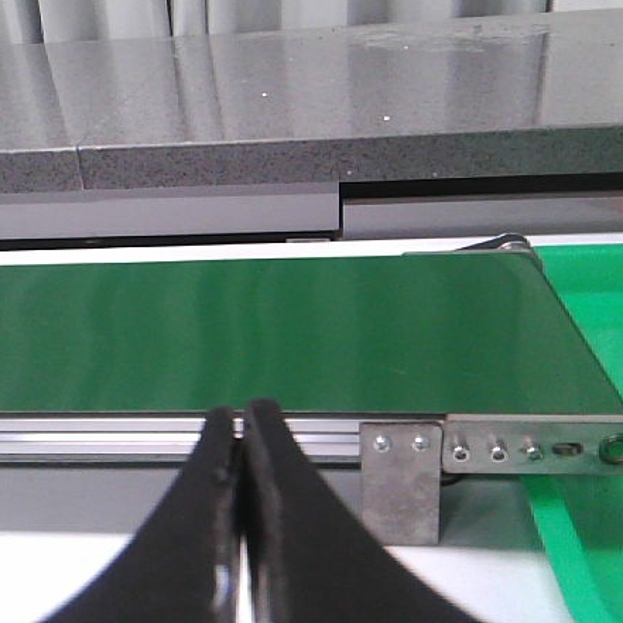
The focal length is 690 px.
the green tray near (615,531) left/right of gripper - Right.
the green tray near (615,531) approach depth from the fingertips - 0.16 m.
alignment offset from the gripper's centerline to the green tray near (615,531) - 0.17 m to the right, then 0.15 m down.
